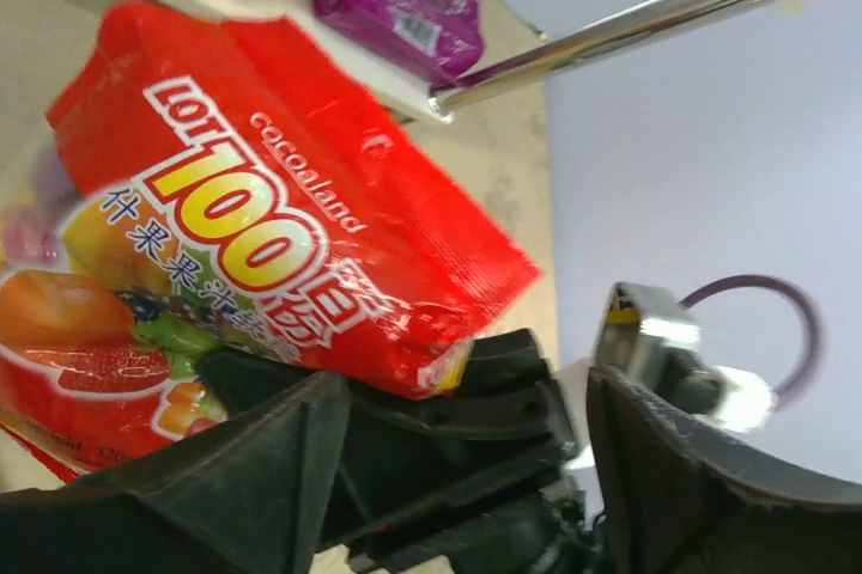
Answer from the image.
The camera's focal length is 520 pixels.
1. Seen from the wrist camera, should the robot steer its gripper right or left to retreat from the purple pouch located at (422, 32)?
right
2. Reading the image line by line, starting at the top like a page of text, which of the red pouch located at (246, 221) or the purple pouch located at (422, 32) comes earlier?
the purple pouch
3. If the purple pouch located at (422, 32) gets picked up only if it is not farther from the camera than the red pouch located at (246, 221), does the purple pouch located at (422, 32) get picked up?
no
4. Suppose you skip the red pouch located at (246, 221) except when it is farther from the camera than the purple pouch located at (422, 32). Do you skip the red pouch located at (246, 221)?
yes
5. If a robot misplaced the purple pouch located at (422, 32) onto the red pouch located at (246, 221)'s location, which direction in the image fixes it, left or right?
right
